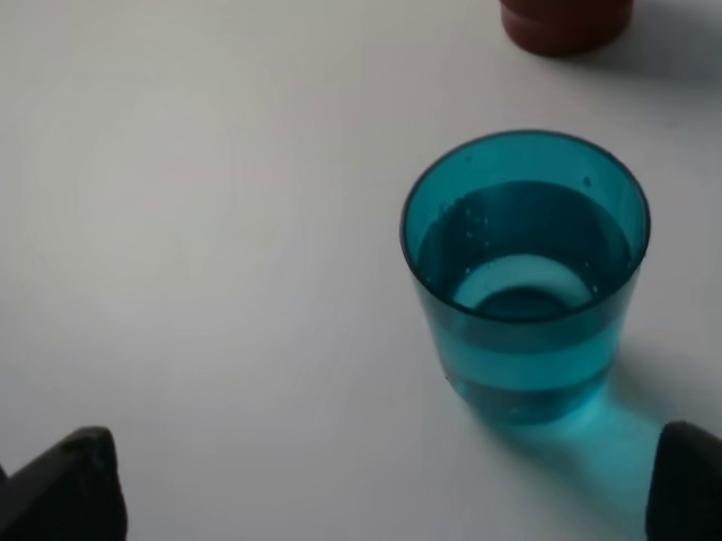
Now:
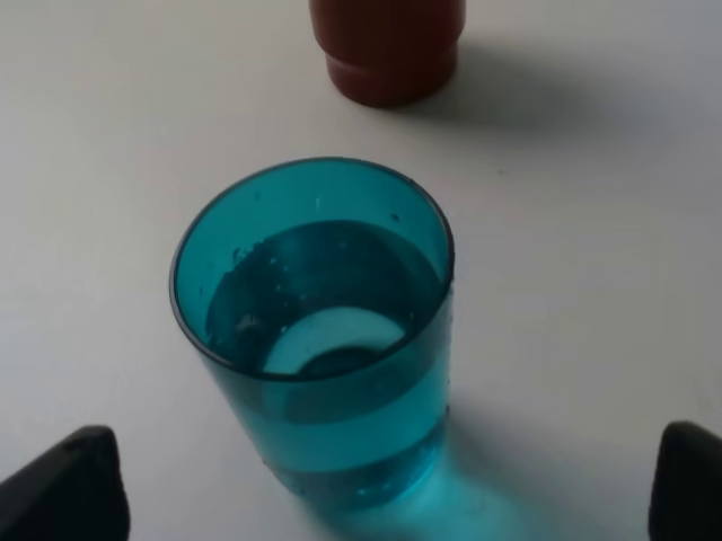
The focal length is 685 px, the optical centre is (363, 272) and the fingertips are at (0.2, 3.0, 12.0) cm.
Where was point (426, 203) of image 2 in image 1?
[628, 178]
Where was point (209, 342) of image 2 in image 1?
[421, 275]
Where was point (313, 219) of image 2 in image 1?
[511, 179]
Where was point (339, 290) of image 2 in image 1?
[525, 240]
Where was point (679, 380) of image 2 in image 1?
out of view
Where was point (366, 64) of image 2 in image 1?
[540, 19]
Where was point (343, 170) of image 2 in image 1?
[546, 142]
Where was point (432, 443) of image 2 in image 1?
[599, 380]
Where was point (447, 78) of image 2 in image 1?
[620, 30]
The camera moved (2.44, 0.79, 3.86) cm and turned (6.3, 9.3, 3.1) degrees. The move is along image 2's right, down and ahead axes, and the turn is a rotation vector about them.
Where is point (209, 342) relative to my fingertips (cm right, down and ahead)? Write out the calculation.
Same point in image 1: (421, 275)
Lens distortion: small
With the camera's turn undone = (421, 275) rotated by (-6.3, -9.3, -3.1) degrees = (312, 351)
Disparity in x = 312 - 209 = 103 px
Pixels from centre = 312 - 363 = -51 px
Depth = (focal length * move right - pixels from centre * move ahead) / disparity = (685 * 2.44 - (-51) * 3.86) / 103 = (1671.4 - (-196.86)) / 103 = 1868.26 / 103 = 18.1 cm
Right of the camera = (x - centre x) * depth / focal length = (209 - 363) * 18.1 / 685 = -4.1 cm
Down from the camera = (y - centre y) * depth / focal length = (342 - 272) * 18.1 / 685 = 1.8 cm
Offset = (right, down, depth) - fingertips = (-4.1, 1.8, 18.1) - (0.2, 3.0, 12.0) = (-4.3, -1.2, 6.1) cm
Is that point where the fingertips would close? no
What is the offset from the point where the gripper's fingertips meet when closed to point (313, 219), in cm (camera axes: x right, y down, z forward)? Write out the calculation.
Same point in image 1: (511, 179)
Lens distortion: small
With the camera's turn undone = (511, 179) rotated by (-6.3, -9.3, -3.1) degrees = (394, 251)
Disparity in x = 394 - 313 = 81 px
Pixels from centre = 394 - 363 = 31 px
Depth = (focal length * move right - pixels from centre * move ahead) / disparity = (685 * 2.44 - 31 * 3.86) / 81 = (1671.4 - 119.66) / 81 = 1551.74 / 81 = 19.2 cm
Right of the camera = (x - centre x) * depth / focal length = (313 - 363) * 19.2 / 685 = -1.4 cm
Down from the camera = (y - centre y) * depth / focal length = (219 - 272) * 19.2 / 685 = -1.5 cm
Offset = (right, down, depth) - fingertips = (-1.4, -1.5, 19.2) - (0.2, 3.0, 12.0) = (-1.6, -4.5, 7.2) cm
Is that point where the fingertips would close? no
